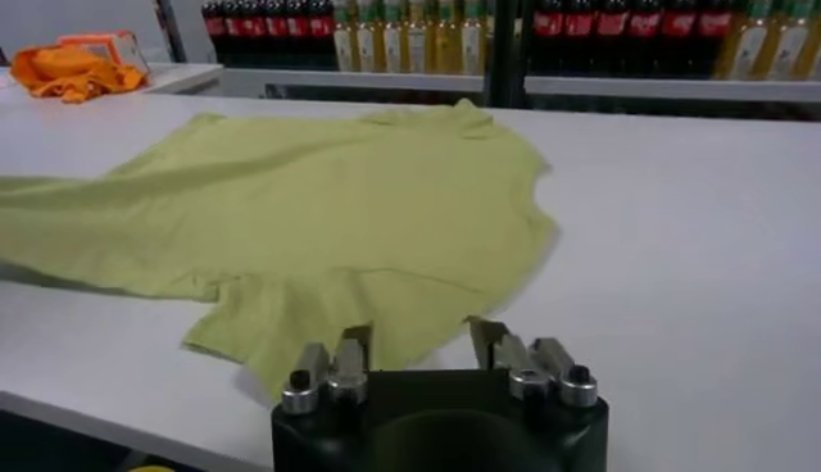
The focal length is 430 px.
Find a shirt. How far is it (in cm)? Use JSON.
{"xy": [334, 207], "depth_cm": 43.1}
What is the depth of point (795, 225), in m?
0.377
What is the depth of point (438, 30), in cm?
111.9
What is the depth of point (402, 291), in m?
0.312
